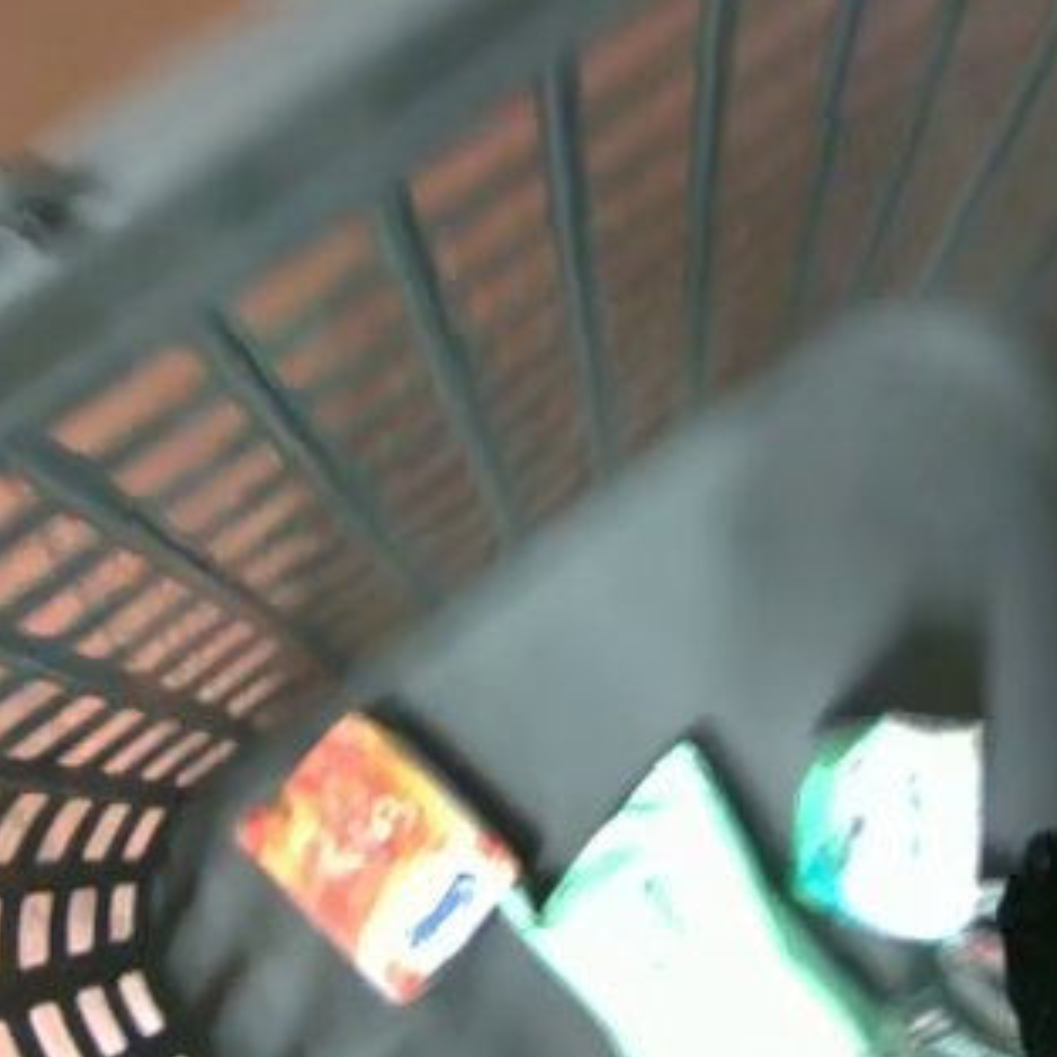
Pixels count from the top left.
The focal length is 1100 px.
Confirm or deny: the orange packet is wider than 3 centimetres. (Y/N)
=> Y
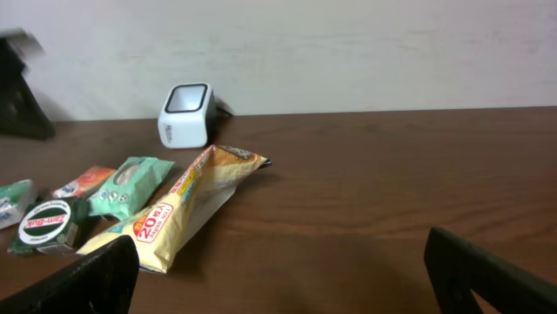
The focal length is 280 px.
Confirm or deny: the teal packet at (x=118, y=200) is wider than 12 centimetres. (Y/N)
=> N
